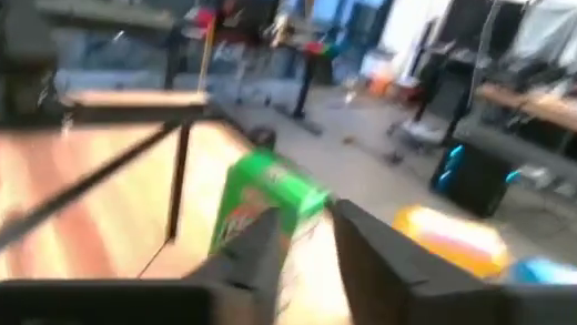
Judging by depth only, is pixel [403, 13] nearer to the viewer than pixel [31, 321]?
No
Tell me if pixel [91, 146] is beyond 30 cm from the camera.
Yes
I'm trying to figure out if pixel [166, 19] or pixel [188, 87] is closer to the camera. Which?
Pixel [166, 19]
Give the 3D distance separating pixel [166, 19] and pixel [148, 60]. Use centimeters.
236.5 cm
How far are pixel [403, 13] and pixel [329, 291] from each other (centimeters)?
495.8 cm
